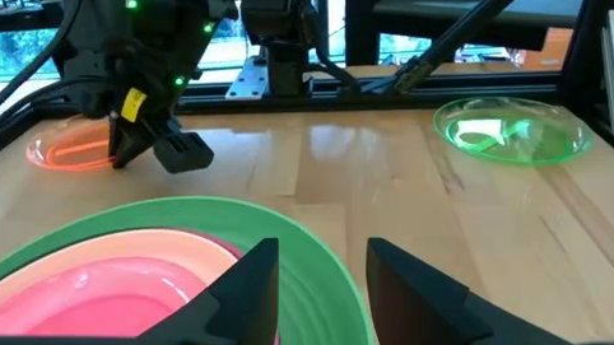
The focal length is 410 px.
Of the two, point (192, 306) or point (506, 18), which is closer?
point (192, 306)

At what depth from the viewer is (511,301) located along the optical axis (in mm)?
284

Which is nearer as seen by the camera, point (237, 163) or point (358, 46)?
point (237, 163)

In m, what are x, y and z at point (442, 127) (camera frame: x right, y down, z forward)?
(0.158, -0.052, 0.494)

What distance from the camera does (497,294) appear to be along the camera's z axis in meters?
0.289

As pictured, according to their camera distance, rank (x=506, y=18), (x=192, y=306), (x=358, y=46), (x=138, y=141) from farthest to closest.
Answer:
(x=358, y=46)
(x=506, y=18)
(x=138, y=141)
(x=192, y=306)

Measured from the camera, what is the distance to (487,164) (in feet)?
1.411

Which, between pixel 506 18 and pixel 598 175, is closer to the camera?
pixel 598 175

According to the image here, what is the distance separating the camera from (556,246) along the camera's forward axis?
328 millimetres

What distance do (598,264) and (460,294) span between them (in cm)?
30.2

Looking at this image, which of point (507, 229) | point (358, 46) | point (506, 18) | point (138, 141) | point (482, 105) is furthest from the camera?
point (358, 46)

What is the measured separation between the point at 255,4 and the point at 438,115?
258 millimetres

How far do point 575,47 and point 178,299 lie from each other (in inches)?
21.00

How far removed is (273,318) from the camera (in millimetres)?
88

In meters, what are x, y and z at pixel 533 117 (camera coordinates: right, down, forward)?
(0.268, -0.065, 0.506)

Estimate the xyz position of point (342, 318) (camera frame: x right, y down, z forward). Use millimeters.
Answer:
(19, 81, 227)

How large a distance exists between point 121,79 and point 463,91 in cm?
42.1

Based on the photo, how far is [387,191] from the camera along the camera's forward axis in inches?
15.64

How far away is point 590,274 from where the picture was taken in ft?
0.993

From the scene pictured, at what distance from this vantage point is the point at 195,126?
535mm

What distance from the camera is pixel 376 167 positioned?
1.423ft

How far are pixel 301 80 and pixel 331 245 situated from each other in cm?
27.8

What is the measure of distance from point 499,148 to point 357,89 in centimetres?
19.1
